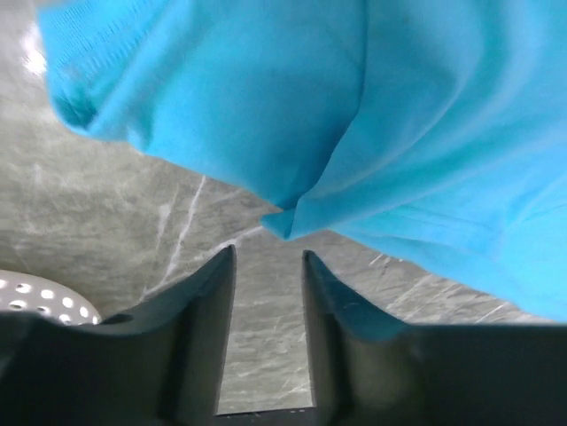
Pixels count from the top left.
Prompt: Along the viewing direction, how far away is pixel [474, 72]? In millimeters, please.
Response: 144 millimeters.

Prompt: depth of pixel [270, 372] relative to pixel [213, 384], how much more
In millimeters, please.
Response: 218 millimeters.

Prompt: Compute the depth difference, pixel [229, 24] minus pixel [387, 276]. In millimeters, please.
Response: -123 millimeters.

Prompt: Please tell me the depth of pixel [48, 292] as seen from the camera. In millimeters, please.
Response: 191 millimeters.

